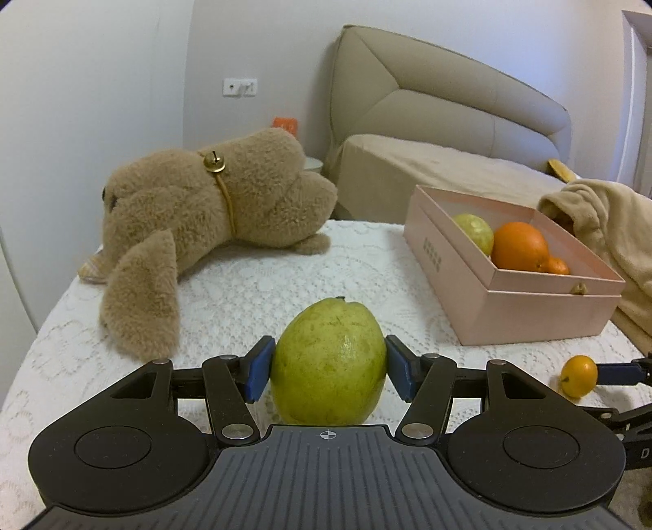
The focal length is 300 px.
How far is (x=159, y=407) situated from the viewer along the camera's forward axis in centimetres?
6.4

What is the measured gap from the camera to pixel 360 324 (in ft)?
0.41

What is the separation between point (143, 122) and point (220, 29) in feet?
2.37

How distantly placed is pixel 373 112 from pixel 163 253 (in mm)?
1332

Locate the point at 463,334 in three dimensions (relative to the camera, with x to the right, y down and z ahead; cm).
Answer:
(10.5, 4.9, 21.1)

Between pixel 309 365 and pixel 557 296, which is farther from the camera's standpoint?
pixel 557 296

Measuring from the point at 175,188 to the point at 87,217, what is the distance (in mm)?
552

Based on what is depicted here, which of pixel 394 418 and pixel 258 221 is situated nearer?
pixel 394 418

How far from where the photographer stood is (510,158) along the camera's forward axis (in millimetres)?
1500

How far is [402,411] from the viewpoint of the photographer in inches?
6.31

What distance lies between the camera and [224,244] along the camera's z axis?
1.003 ft

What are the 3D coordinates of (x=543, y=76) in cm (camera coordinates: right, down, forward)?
(148.2, -131.7, 135.0)

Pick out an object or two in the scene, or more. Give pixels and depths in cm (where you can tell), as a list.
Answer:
- white lace cloth (244,285)
- green guava (329,362): 11.0 cm
- brown plush toy (211,212): 22.4 cm

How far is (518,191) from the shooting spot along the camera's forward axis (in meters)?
0.62

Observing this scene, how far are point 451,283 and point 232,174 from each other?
202 mm

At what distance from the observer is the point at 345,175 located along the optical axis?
127.2 centimetres

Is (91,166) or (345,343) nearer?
(345,343)

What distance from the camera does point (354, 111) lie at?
4.122 ft
